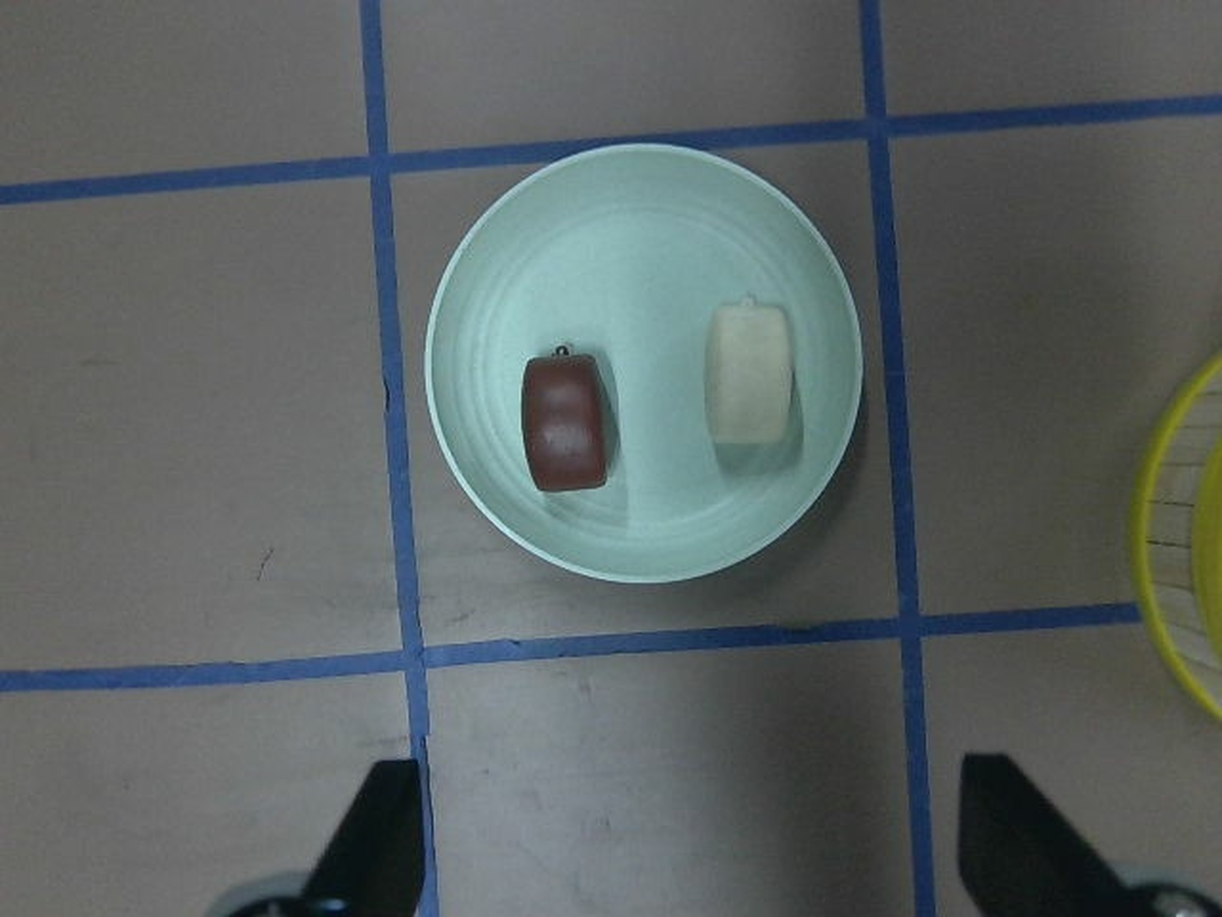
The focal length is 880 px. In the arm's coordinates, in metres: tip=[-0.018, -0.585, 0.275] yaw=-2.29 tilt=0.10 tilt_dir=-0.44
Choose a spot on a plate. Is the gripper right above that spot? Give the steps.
Plate: at (613, 253)
Where the gripper would land: (659, 583)
Error right in the picture ~ -0.020 m
Error up in the picture ~ 0.157 m
Picture right, in the arm's axes = (cos(yaw), sin(yaw)) = (cos(-2.29), sin(-2.29)) = (-0.659, -0.752)
Picture up, in the arm's axes = (-sin(yaw), cos(yaw)) = (0.752, -0.659)
Move = error right * picture right + error up * picture up = -0.020 * (-0.659, -0.752) + 0.157 * (0.752, -0.659) = (0.131, -0.088) m
New position = tip + move = (-0.018, -0.585) + (0.131, -0.088) = (0.113, -0.673) m
Length of the move = sqrt(0.131**2 + (-0.088)**2) = 0.158 m
Lined up (within 0.02 m)? 0.158 >= 0.02, so no
